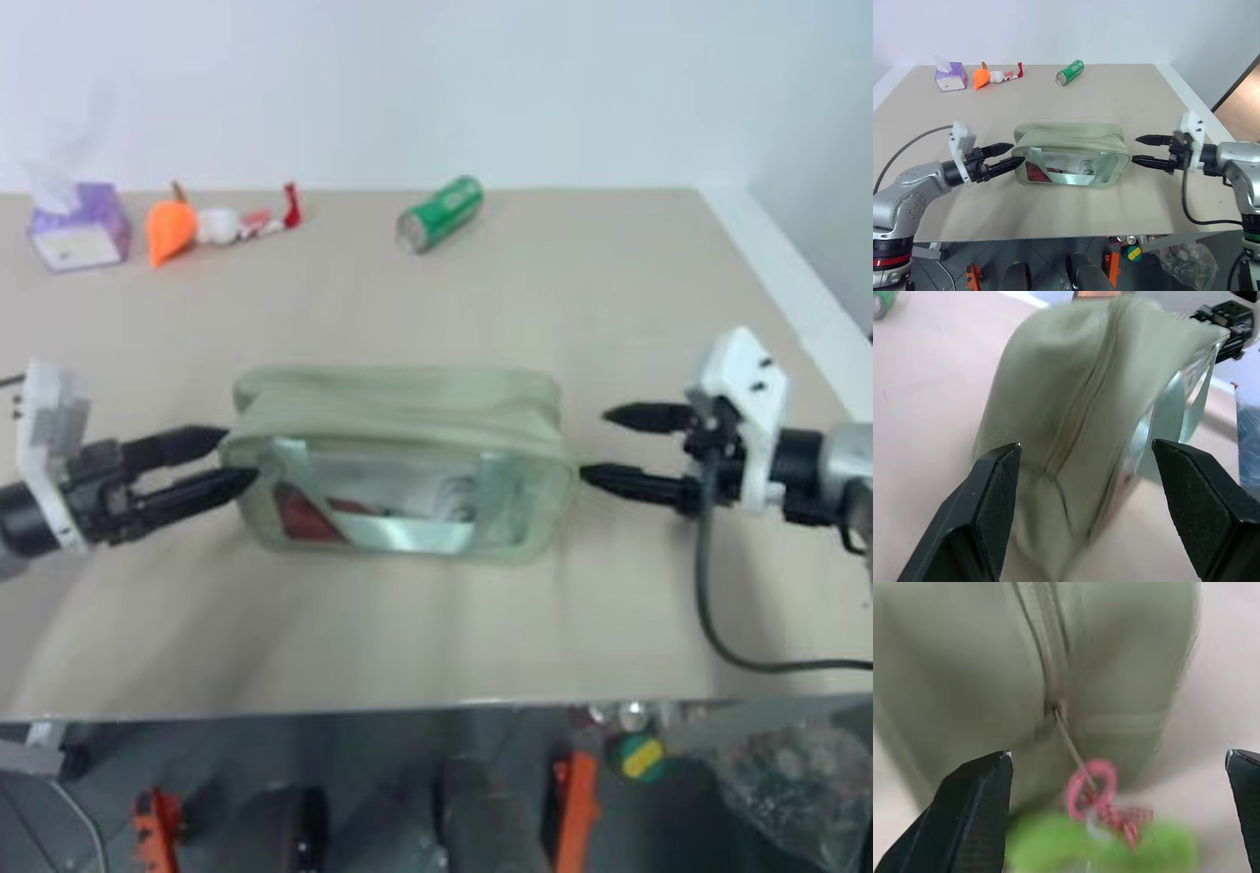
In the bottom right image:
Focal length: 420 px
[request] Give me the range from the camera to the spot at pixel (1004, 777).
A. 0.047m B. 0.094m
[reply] B.
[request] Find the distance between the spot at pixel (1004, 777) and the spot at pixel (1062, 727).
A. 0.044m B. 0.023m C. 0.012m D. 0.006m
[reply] A.
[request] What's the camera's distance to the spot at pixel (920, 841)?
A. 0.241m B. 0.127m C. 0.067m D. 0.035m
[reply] C.
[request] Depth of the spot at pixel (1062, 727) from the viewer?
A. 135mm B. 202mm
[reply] A.
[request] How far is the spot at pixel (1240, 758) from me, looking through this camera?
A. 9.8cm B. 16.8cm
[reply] A.
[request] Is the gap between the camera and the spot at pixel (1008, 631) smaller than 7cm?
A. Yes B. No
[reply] B.
